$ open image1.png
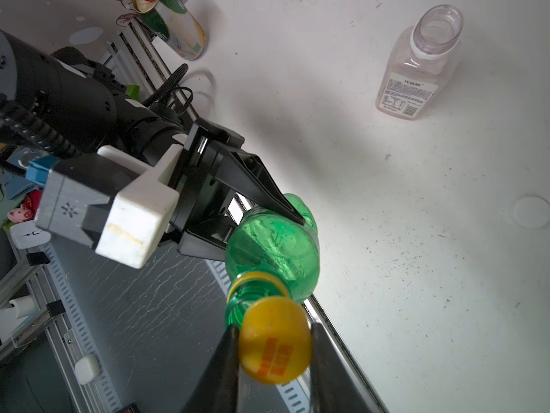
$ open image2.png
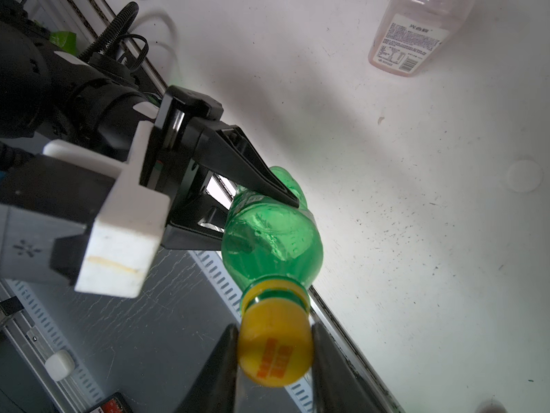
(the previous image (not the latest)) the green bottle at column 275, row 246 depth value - 0.144 m
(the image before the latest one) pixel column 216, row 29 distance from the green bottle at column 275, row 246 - 0.465 m
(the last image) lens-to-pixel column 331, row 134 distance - 0.335 m
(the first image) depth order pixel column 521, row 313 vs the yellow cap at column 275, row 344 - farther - pixel column 521, row 313
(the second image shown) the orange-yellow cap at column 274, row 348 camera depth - 0.080 m
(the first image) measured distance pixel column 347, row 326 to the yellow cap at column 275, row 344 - 0.340 m
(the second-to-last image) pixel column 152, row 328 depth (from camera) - 0.470 m
